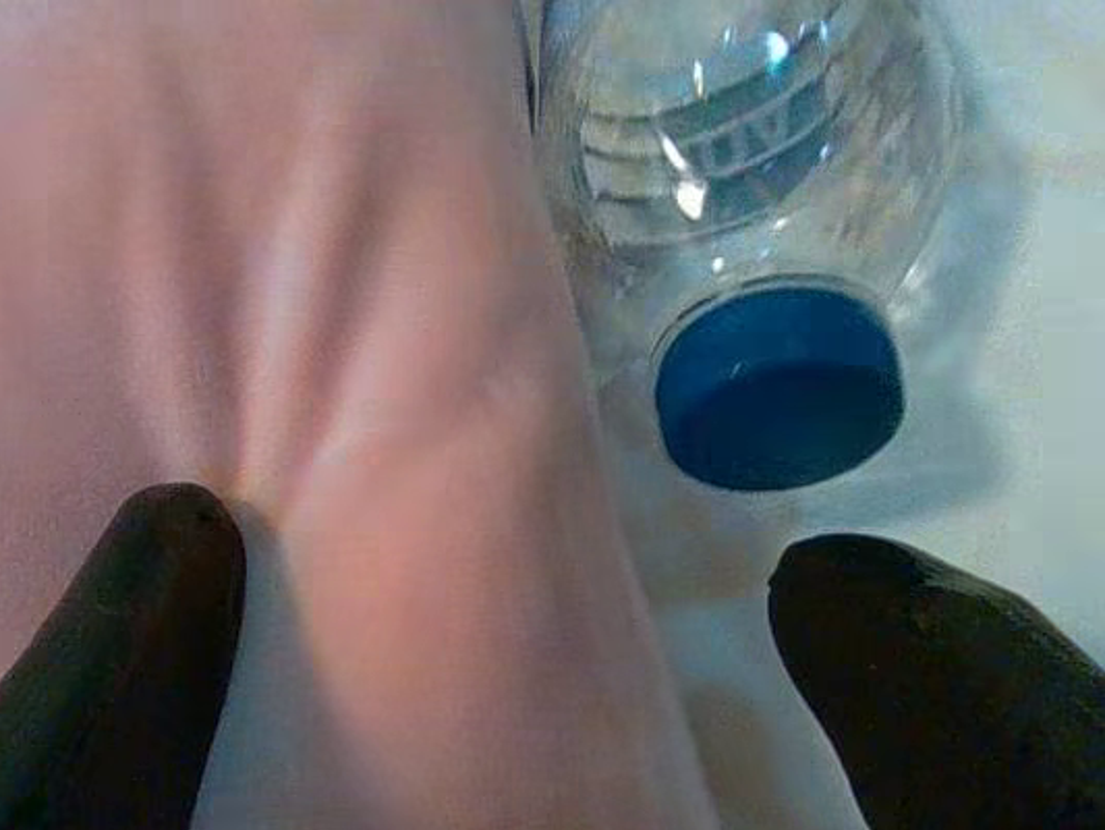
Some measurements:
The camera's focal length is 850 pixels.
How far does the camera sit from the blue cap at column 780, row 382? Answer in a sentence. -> The camera is 4 in from the blue cap at column 780, row 382.
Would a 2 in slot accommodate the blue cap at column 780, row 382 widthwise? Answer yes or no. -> Yes
